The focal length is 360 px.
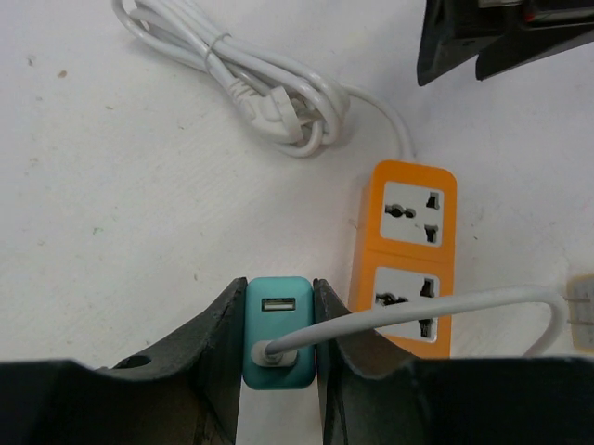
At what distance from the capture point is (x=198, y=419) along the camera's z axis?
0.231 feet

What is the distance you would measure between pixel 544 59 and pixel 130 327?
34.4cm

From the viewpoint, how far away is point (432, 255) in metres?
0.190

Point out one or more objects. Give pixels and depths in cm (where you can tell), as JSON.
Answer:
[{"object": "orange socket strip", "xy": [408, 250], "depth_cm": 19.1}, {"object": "teal plug", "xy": [279, 324], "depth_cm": 12.3}, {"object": "grey cable", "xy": [445, 306]}]

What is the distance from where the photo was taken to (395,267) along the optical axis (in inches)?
7.41

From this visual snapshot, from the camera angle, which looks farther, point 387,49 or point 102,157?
point 387,49

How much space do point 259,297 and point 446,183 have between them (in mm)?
133

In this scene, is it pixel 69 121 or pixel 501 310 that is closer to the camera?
pixel 501 310

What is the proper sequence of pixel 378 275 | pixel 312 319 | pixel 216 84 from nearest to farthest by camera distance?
pixel 312 319 < pixel 378 275 < pixel 216 84

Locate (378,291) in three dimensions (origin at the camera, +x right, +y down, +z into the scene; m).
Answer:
(0.038, 0.034, 0.184)

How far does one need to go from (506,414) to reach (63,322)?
0.235m

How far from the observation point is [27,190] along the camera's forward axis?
0.228m

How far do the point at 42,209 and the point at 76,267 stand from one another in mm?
47

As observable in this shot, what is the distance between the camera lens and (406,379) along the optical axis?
0.039 m

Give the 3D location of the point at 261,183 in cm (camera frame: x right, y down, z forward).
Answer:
(-2.7, -2.7, 23.4)

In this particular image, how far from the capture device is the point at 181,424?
0.200 feet

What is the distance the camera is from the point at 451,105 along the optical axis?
25.7 centimetres

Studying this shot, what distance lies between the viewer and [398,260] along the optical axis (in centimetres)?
19.0
